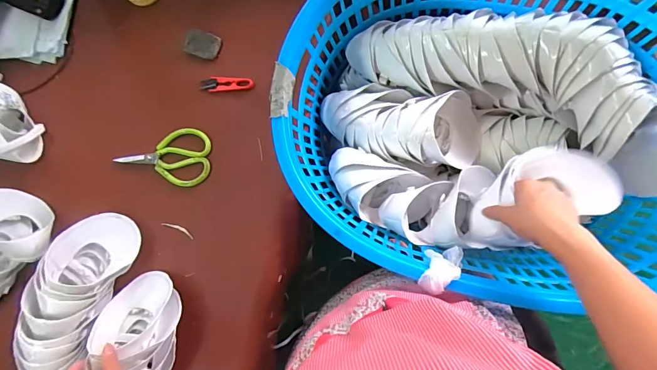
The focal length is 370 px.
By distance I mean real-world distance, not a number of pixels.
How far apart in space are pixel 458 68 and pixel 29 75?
30.16 inches

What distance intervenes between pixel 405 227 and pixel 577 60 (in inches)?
14.50

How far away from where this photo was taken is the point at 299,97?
58.2 centimetres

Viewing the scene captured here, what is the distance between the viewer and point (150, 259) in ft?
2.130

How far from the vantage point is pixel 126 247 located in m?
0.639

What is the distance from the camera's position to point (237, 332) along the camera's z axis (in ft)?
2.103

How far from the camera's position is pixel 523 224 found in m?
0.463

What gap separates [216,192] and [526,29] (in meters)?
0.565

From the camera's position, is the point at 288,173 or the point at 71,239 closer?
the point at 288,173

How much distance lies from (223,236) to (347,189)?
0.778ft

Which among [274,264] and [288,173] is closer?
[288,173]

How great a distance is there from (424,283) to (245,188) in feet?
1.109

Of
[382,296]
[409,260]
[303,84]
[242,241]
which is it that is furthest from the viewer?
[242,241]

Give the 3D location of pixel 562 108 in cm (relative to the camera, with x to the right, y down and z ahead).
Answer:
(39.0, -12.7, 62.0)

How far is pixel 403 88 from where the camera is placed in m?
0.638

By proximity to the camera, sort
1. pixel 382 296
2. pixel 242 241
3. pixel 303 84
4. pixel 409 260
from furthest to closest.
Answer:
pixel 242 241 → pixel 303 84 → pixel 409 260 → pixel 382 296

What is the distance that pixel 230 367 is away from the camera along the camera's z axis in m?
0.648

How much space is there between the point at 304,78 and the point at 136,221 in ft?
1.282

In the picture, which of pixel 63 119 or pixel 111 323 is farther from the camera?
pixel 63 119

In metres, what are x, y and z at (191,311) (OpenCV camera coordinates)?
(-0.241, 0.223, 0.653)

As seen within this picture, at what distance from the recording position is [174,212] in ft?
2.133

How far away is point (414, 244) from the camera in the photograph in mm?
607

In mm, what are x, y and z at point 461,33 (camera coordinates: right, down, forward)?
(208, -236, 579)
